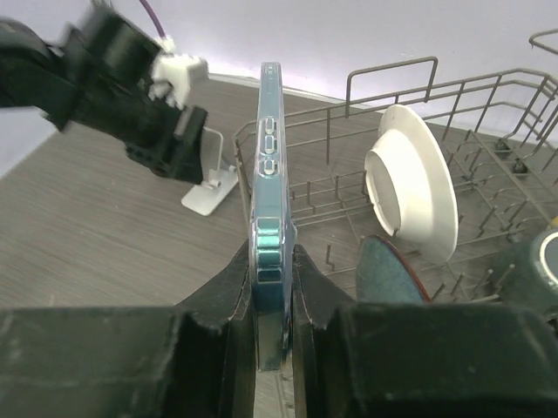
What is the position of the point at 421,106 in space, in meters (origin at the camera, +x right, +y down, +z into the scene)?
(0.300, -0.217, 0.721)

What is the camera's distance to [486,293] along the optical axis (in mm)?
456

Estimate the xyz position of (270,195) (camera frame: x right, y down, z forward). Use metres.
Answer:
(-0.003, -0.004, 0.101)

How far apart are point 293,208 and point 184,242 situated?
0.634 feet

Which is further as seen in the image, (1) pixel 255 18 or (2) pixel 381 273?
(1) pixel 255 18

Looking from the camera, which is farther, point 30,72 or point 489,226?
point 489,226

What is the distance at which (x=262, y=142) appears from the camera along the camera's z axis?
121 mm

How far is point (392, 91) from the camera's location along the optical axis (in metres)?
0.731

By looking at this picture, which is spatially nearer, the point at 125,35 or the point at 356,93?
the point at 125,35

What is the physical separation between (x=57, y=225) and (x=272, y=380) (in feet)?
1.548

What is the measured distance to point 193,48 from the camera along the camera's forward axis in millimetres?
868

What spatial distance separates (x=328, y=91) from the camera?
799 millimetres

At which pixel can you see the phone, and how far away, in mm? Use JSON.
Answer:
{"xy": [268, 165], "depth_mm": 111}

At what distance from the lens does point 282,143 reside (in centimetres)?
12.2

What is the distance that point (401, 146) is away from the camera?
1.288 ft

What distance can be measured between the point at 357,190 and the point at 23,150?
0.726 meters

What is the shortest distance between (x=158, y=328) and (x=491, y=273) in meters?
0.496

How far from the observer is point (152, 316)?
0.112 feet
